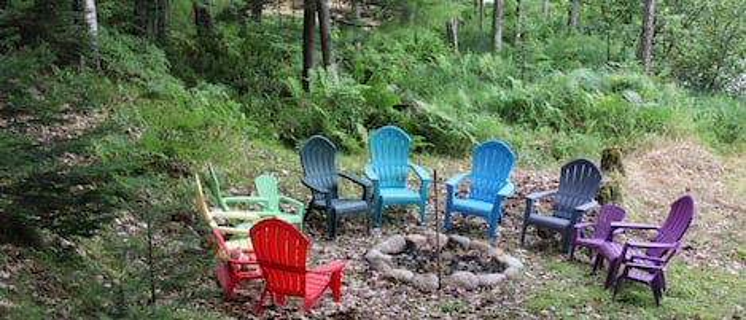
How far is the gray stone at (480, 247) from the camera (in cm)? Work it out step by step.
Edges: (470, 244), (492, 250)
Real size ≈ 21.1 cm
Size in the image = sqrt((492 - 470)^2 + (250 - 244)^2) = 23 px
Focal length ≈ 670 px
Depth = focal length * real size / size in the image = 670 * 21.1 / 23 = 614.7 cm
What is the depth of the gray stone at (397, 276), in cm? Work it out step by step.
Edges: (385, 271), (413, 278)
Real size ≈ 22.7 cm
Size in the image = sqrt((413 - 385)^2 + (278 - 271)^2) = 29 px
Depth = focal length * real size / size in the image = 670 * 22.7 / 29 = 524.4 cm
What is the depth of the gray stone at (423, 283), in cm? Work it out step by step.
Edges: (411, 282), (437, 282)
Real size ≈ 20.5 cm
Size in the image = 437 - 411 = 26 px
Depth = focal length * real size / size in the image = 670 * 20.5 / 26 = 528.3 cm
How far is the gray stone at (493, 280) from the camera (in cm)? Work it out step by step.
Edges: (478, 279), (506, 277)
Real size ≈ 22.3 cm
Size in the image = sqrt((506 - 478)^2 + (279 - 277)^2) = 28 px
Depth = focal length * real size / size in the image = 670 * 22.3 / 28 = 533.6 cm
